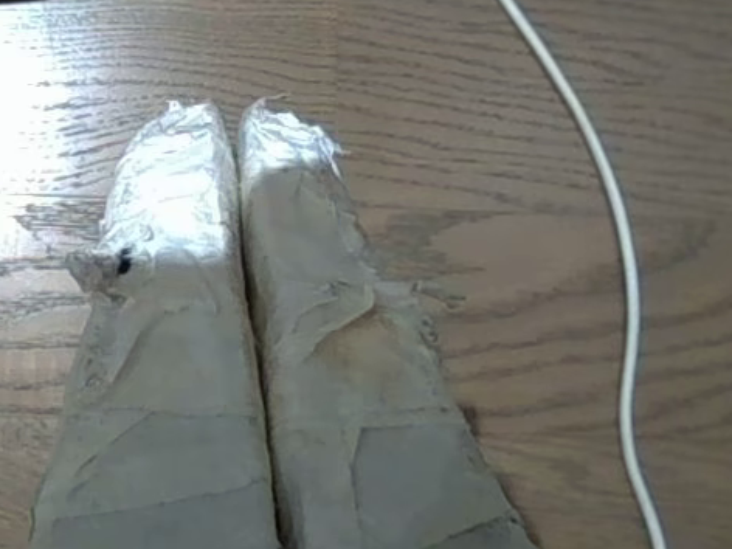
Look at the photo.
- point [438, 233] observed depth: 62.2 centimetres.
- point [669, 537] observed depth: 67.7 centimetres.
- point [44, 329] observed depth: 56.9 centimetres.
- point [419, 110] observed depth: 61.5 centimetres.
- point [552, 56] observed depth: 63.1 centimetres.
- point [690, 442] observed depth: 67.6 centimetres.
